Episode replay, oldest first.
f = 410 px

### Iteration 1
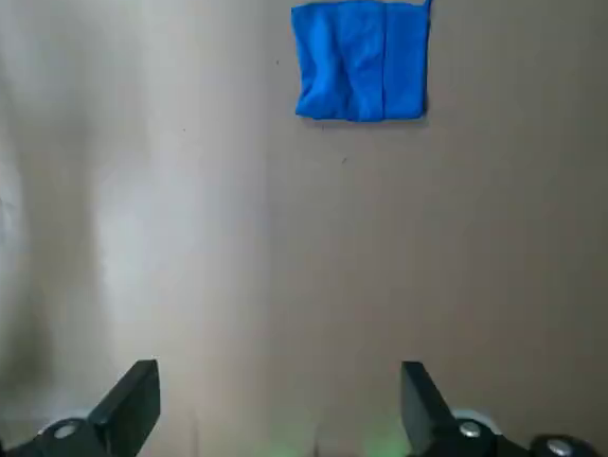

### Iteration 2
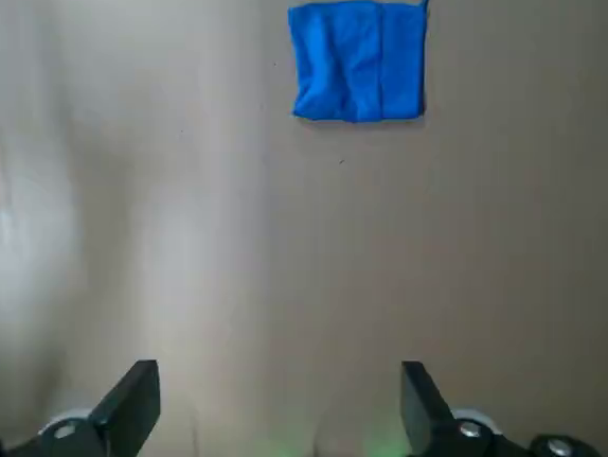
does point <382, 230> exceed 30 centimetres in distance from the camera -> yes
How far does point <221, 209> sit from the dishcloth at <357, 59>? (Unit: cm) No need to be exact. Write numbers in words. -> twenty-eight centimetres
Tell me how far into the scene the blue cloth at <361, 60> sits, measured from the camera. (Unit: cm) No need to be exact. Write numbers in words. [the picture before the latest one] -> fifty-three centimetres
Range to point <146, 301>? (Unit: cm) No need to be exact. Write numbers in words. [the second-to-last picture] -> sixty-three centimetres
